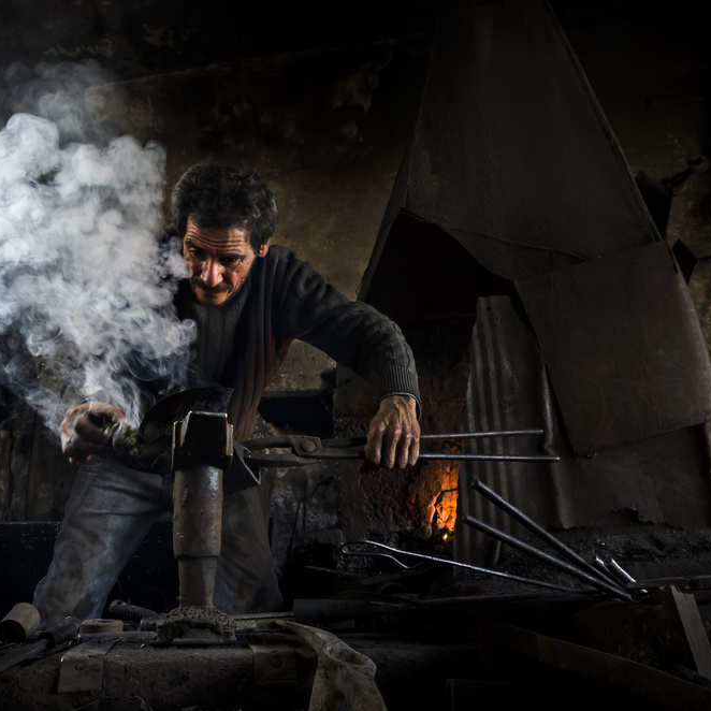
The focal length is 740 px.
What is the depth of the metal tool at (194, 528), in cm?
117.5
